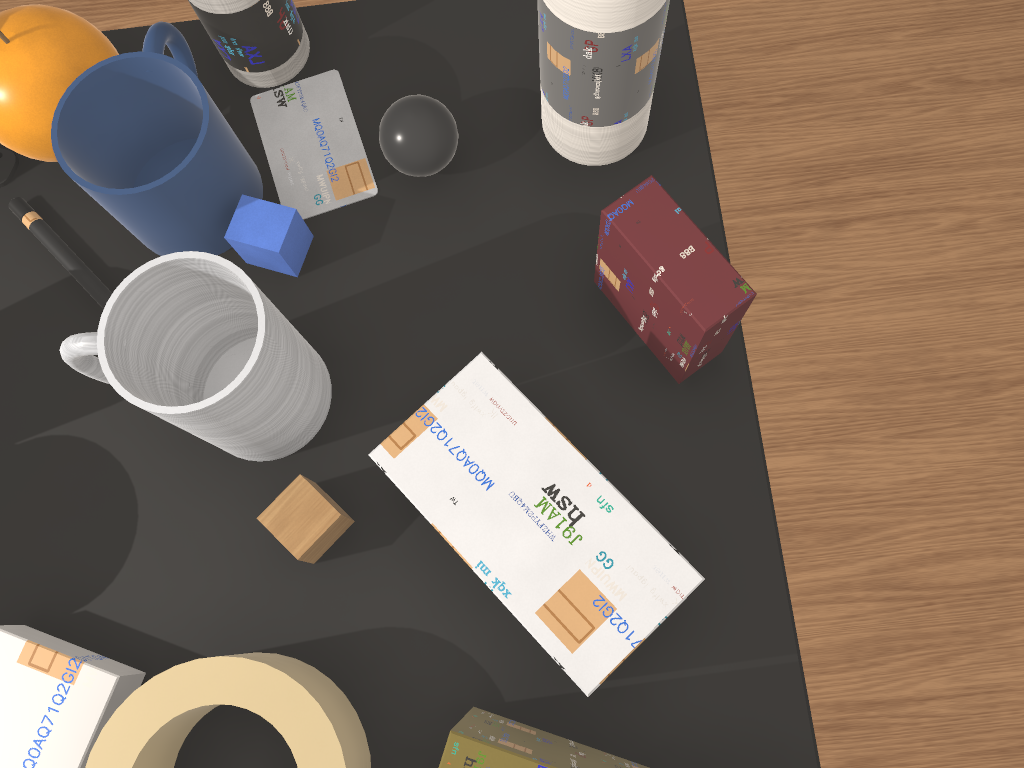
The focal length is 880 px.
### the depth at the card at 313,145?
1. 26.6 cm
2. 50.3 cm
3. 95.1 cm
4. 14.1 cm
2

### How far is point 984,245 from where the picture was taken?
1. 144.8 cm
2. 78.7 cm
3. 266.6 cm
1

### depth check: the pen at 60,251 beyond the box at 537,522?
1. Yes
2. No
1

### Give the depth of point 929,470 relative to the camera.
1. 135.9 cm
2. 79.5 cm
1

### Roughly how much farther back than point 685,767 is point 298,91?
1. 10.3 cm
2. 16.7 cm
1

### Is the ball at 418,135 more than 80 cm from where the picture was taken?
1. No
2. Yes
1

